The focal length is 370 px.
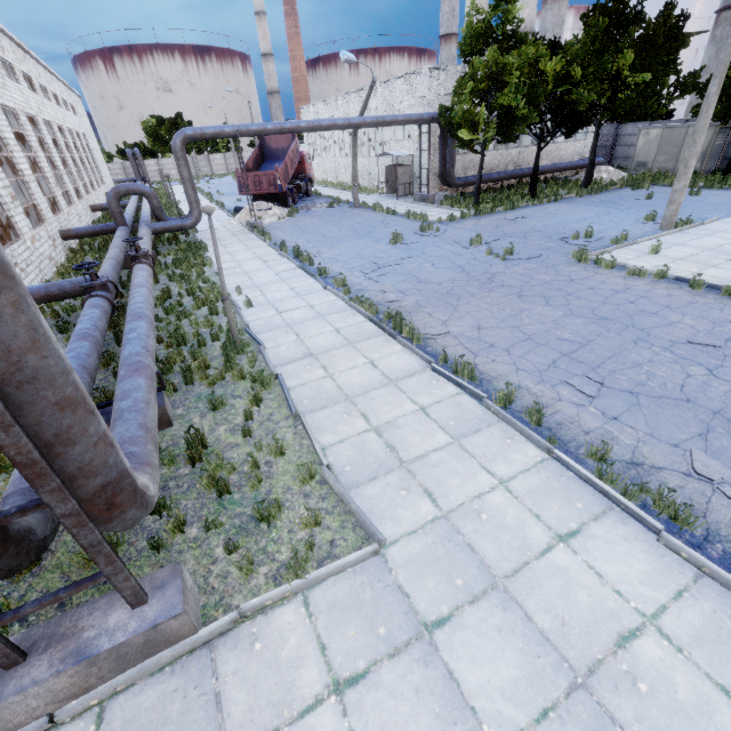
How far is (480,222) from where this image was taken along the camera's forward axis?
19.8 metres

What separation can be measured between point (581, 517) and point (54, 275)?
21599mm

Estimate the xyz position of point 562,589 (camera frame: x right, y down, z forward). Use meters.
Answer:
(2.15, 2.45, 3.99)

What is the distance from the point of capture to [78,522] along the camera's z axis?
2.89m

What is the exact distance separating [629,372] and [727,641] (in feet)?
15.9

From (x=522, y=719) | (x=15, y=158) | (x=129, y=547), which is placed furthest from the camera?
(x=15, y=158)

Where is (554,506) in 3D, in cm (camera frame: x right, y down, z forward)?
(251, 187, 486)

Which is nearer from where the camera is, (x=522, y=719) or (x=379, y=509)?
(x=522, y=719)

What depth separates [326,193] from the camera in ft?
116

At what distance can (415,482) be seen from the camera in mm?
5352

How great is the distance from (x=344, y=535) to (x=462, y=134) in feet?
72.1

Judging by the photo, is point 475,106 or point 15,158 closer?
point 15,158

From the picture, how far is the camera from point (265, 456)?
6.02 metres

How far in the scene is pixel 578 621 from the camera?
3.72 metres

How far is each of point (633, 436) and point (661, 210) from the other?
64.2 feet

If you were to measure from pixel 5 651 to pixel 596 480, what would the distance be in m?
6.56

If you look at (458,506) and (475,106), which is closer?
(458,506)

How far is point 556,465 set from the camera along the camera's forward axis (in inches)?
214

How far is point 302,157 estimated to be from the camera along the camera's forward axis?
103 feet

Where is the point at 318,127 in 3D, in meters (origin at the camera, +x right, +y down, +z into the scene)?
(-2.67, -13.41, 20.58)

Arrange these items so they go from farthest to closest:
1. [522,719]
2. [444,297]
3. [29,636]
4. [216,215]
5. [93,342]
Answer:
[216,215] > [444,297] > [93,342] > [29,636] > [522,719]

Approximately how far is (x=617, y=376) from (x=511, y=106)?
64.1 ft

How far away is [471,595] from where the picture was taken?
13.1 feet
